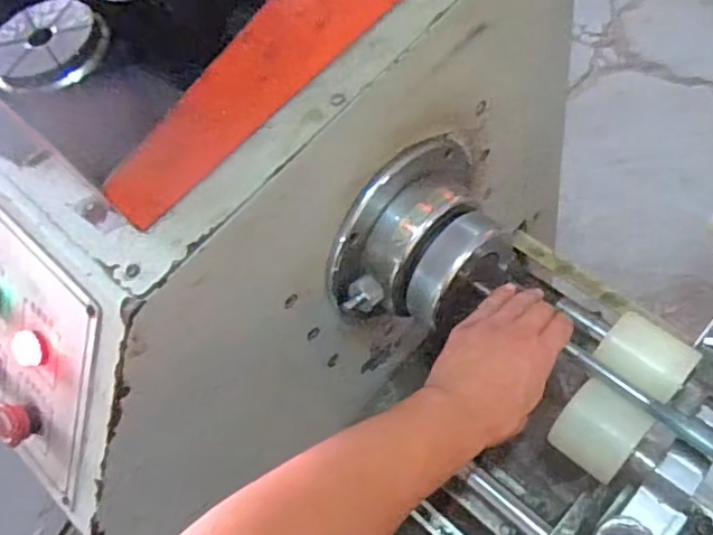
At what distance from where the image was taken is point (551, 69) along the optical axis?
2.306ft

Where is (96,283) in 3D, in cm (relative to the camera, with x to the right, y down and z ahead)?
(-17.7, 1.2, 45.6)

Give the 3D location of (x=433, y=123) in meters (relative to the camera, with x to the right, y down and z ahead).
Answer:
(0.071, -0.128, 0.580)

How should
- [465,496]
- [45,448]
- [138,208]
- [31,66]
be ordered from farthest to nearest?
1. [465,496]
2. [45,448]
3. [138,208]
4. [31,66]

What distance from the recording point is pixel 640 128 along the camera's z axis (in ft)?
5.606

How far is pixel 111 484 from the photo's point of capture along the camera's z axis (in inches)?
20.37

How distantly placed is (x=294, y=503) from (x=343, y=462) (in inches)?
1.70

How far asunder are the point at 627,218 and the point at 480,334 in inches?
57.45

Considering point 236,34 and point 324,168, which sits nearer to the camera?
point 236,34

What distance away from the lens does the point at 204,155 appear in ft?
1.516

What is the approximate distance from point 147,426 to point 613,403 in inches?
14.82

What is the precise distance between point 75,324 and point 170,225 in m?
0.103

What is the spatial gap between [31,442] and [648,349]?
0.525 metres

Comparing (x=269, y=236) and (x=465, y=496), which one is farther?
(x=465, y=496)

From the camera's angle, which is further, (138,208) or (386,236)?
(386,236)

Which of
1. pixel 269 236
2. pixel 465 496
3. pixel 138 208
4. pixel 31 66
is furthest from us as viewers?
pixel 465 496

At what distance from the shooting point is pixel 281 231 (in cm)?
50.8

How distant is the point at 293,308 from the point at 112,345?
16.4 centimetres

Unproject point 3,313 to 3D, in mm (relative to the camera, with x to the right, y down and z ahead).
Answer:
(-288, 40, 551)

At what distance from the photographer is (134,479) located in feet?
1.770

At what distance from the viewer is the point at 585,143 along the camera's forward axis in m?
1.767

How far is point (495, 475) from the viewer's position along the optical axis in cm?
70.5

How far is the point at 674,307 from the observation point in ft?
4.865
